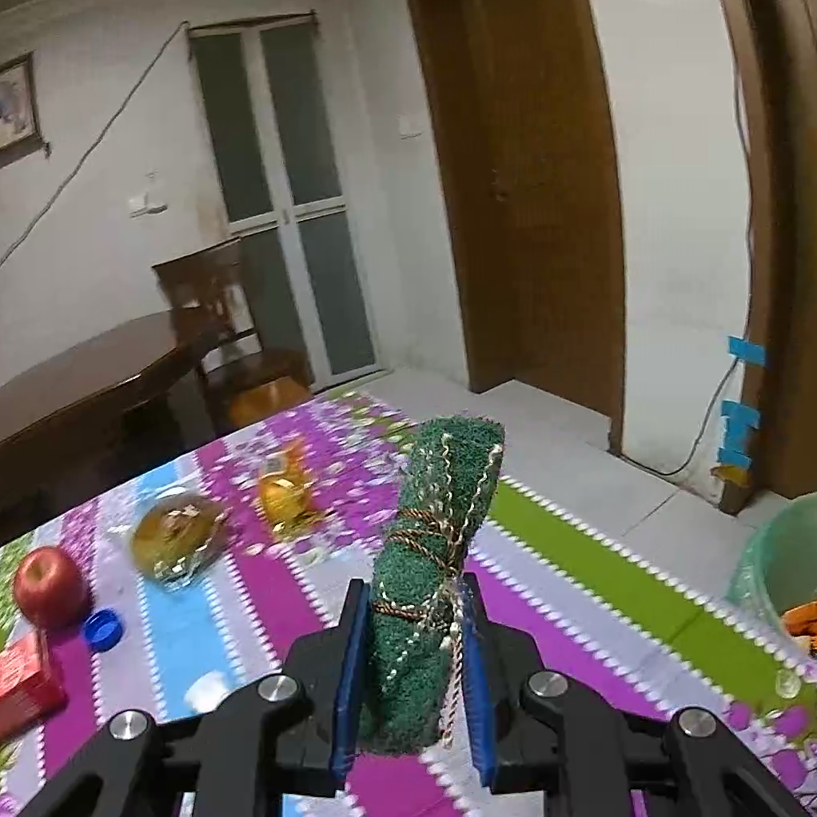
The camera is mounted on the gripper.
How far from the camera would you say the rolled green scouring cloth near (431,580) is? 4.9 inches
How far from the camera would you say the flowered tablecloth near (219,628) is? 13.5 inches
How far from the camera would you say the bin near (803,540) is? 14.7 inches
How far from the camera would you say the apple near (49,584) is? 13.3 inches
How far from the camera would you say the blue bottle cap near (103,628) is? 13.8 inches
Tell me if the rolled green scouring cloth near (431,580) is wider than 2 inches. no
